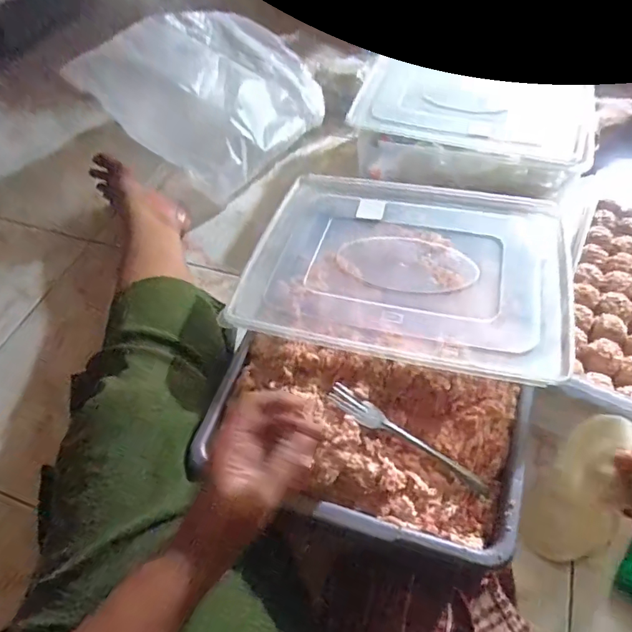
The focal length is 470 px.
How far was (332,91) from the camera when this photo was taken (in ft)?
2.906

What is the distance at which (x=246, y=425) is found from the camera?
0.348 metres

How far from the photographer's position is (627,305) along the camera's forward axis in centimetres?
54.1

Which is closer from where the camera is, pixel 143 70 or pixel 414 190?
pixel 414 190

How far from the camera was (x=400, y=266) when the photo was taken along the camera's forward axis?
1.811ft

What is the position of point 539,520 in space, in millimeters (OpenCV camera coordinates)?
(251, 230, 510)

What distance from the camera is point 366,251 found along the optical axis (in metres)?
0.572

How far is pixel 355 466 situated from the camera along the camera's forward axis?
0.417 metres

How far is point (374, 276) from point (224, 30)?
666 mm

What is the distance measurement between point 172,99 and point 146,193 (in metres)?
0.160

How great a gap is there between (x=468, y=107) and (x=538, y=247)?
1.182 feet

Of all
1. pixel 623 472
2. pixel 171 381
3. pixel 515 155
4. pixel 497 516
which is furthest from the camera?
pixel 515 155

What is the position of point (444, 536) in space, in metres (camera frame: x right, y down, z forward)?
(0.114, 0.195, 0.405)

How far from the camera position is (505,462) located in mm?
433

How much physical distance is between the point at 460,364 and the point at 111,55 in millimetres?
734

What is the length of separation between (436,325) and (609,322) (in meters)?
0.218

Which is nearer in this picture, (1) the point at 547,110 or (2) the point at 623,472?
(2) the point at 623,472

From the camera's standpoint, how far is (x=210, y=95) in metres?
0.794

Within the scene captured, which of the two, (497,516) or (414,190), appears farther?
(414,190)

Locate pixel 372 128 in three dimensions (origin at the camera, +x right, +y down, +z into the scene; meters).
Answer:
(0.089, -0.292, 0.733)

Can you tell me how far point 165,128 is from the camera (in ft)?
2.674

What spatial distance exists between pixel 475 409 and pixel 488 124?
537mm

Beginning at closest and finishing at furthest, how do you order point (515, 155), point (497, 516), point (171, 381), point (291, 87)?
point (497, 516) < point (171, 381) < point (515, 155) < point (291, 87)
